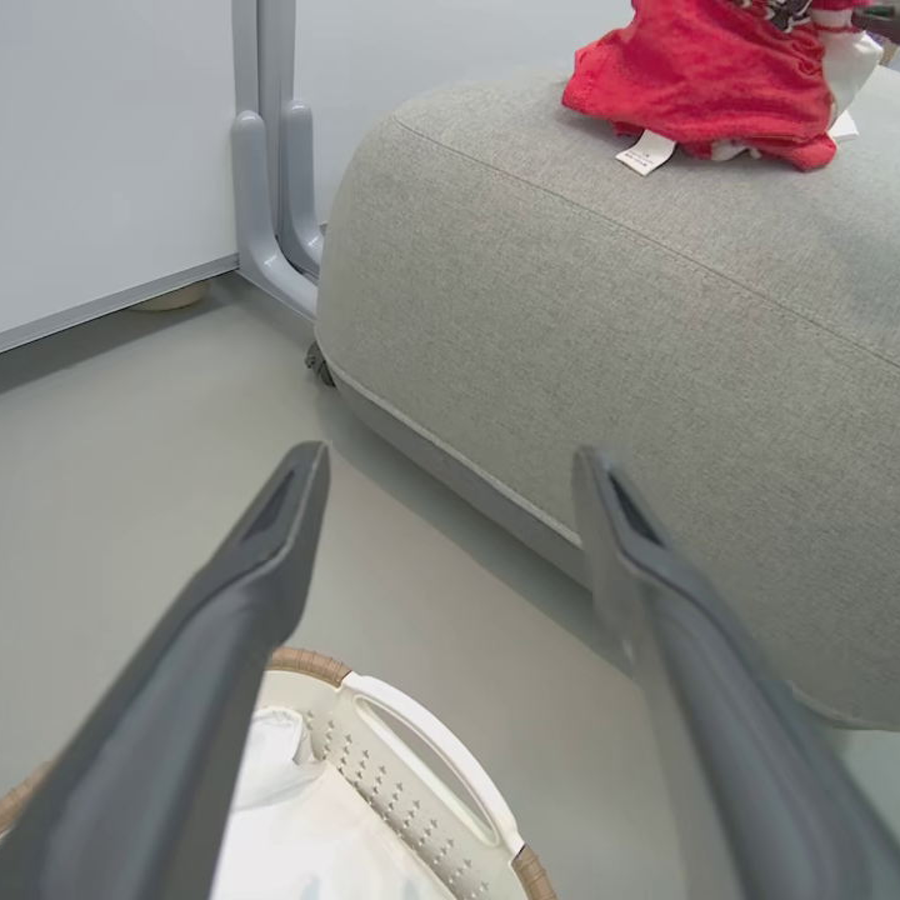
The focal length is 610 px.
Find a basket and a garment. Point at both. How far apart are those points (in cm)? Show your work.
Basket: pixel (451, 820), depth ≈ 31.8 cm
Garment: pixel (708, 73), depth ≈ 35.2 cm
Offset in the image plane ≈ 45.0 cm
Depth offset = 35.2 - 31.8 = 3.4 cm
Straight-line distance = √(offset in the image plane² + depth offset²) = √(45.0² + 3.4²) = 45.1 cm
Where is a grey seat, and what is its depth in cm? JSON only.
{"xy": [824, 339], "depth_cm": 32.5}
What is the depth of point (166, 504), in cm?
57.6
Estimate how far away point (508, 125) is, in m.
0.417
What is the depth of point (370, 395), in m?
0.534
